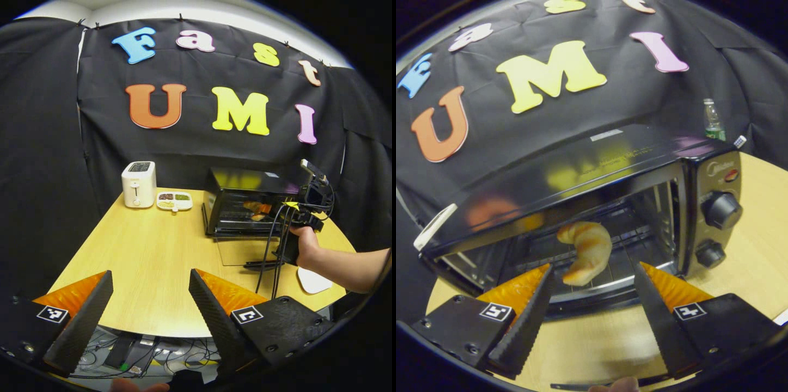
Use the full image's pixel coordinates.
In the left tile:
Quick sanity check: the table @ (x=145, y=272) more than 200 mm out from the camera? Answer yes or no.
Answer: yes
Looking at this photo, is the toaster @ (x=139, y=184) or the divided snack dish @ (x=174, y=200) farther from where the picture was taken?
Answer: the divided snack dish
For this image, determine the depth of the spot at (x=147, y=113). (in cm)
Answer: about 74.3 cm
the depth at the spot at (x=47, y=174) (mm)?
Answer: about 527 mm
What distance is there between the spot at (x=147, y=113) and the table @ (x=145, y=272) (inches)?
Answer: about 30.8 in
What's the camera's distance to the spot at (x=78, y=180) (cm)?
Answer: about 71.7 cm
